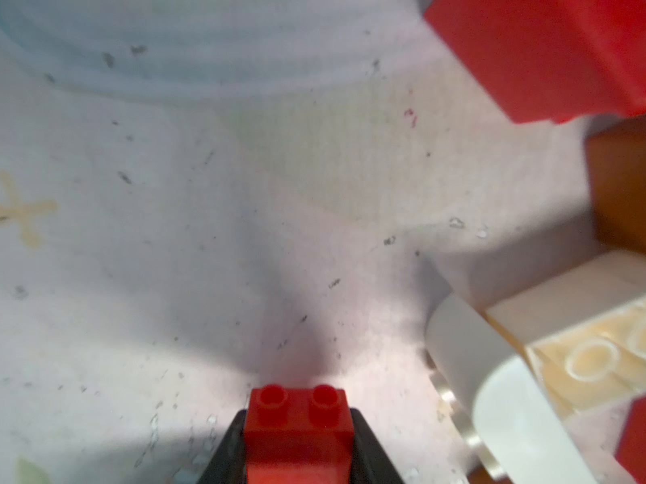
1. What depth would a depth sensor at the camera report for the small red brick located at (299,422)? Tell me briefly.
75 mm from the camera.
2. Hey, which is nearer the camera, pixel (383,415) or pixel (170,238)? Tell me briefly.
Pixel (170,238).
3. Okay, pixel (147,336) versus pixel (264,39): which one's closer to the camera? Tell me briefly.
It's pixel (264,39).
